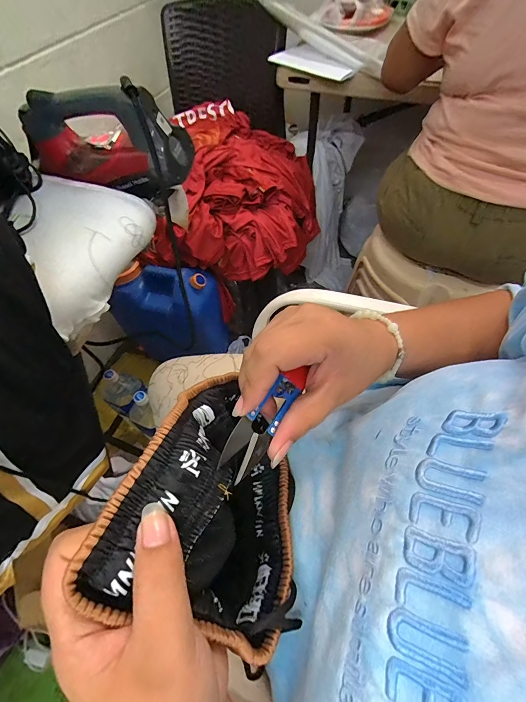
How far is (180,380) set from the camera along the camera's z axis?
53.0cm

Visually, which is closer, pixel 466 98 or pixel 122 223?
pixel 122 223

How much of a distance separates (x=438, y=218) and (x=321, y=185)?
1.807ft

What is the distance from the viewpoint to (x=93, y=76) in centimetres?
82.1

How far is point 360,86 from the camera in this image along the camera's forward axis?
0.78m

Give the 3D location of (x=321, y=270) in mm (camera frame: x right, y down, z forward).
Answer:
(232, -322, 1291)

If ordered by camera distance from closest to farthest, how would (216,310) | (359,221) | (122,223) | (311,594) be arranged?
(311,594) → (122,223) → (216,310) → (359,221)

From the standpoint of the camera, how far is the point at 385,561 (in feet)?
0.48

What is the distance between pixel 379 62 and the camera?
708mm

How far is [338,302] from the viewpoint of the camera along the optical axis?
1.568 feet

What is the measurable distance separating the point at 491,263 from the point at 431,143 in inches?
9.39

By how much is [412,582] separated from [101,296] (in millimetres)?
445

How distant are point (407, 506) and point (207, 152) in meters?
0.92

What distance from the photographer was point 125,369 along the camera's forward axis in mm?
1188

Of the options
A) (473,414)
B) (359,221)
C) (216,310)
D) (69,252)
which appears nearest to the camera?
(473,414)

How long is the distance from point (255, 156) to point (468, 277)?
0.61 metres

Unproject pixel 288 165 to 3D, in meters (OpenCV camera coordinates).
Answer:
(0.073, -0.523, 0.915)

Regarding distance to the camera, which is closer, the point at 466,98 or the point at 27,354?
the point at 27,354

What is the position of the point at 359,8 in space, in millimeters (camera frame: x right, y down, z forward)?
(256, -912, 864)

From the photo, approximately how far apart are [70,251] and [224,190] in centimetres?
51.7

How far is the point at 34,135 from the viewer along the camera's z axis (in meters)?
0.49

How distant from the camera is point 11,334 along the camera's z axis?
315mm
